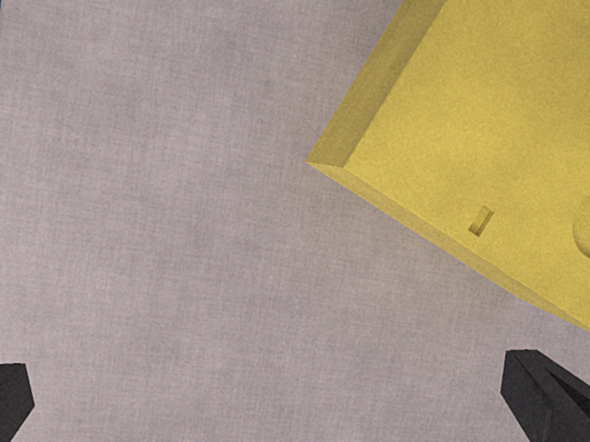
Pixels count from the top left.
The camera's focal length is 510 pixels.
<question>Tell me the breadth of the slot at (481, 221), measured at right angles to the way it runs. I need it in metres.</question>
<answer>0.006</answer>
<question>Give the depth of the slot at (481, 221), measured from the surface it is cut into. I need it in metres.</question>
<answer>0.004</answer>
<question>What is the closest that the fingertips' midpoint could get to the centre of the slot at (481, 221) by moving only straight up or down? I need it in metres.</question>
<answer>0.101</answer>
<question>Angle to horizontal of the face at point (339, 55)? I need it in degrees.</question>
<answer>0</answer>
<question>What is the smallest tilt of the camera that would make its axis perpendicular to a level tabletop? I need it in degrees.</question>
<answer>14</answer>
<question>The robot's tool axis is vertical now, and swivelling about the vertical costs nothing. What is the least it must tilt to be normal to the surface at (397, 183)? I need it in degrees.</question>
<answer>0</answer>
